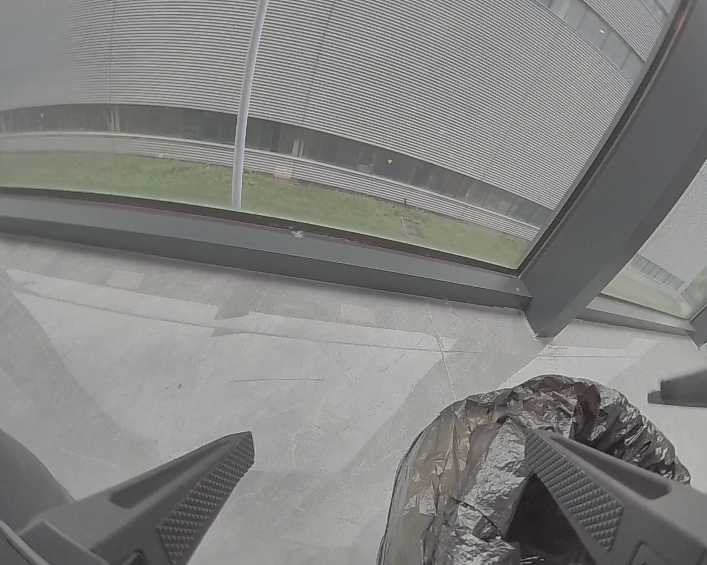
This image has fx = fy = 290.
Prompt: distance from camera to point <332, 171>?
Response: ~46.1cm

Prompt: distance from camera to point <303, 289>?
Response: ~48.1cm

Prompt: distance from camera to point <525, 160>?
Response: ~44.9cm

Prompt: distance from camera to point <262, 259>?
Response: ~46.5cm

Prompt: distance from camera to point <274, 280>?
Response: ~47.6cm

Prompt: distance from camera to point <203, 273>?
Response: ~44.5cm

